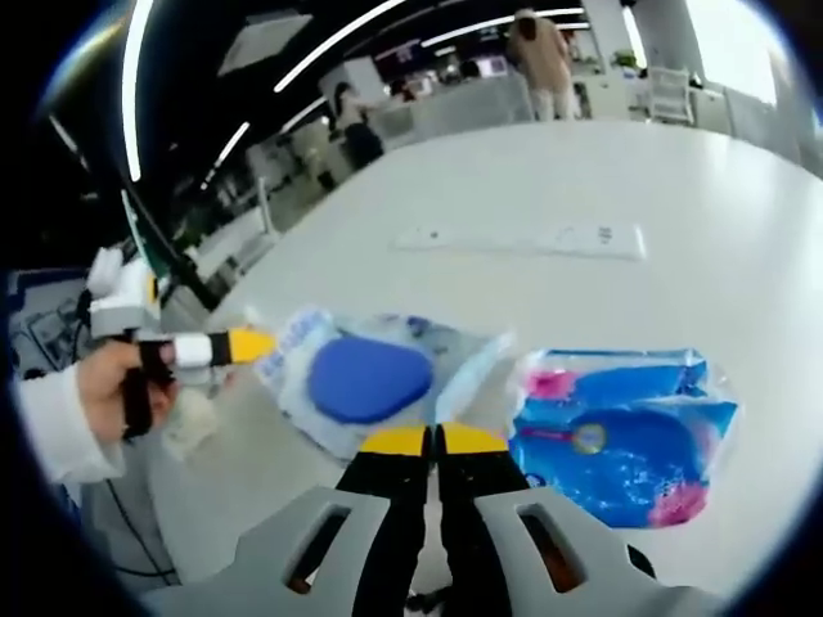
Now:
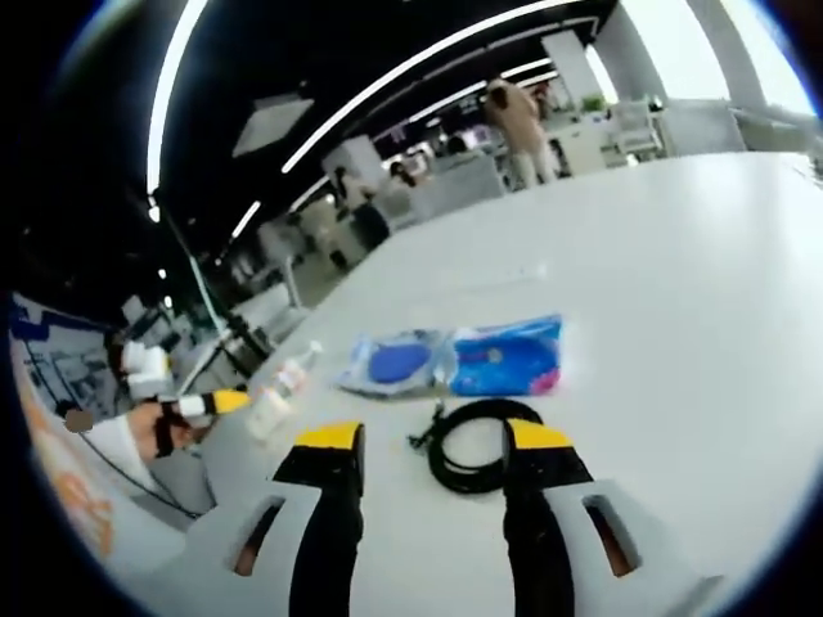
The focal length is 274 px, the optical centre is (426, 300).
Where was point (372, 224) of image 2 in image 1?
[362, 146]
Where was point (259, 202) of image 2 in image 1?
[247, 123]
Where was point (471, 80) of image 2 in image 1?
[495, 14]
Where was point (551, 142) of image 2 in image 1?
[575, 85]
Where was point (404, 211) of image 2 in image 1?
[404, 129]
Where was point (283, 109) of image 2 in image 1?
[278, 24]
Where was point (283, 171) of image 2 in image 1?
[275, 90]
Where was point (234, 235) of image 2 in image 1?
[221, 158]
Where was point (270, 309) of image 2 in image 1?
[240, 237]
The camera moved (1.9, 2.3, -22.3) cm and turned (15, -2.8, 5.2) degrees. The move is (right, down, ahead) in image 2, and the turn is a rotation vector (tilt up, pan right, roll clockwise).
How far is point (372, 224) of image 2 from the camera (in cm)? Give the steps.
Match in image 1: (362, 146)
Lens distortion: too large to triangulate
Estimated depth ≈ 365.8 cm
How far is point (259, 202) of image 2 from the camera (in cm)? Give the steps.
Match in image 1: (247, 123)
Lens distortion: too large to triangulate
Estimated depth ≈ 397.2 cm
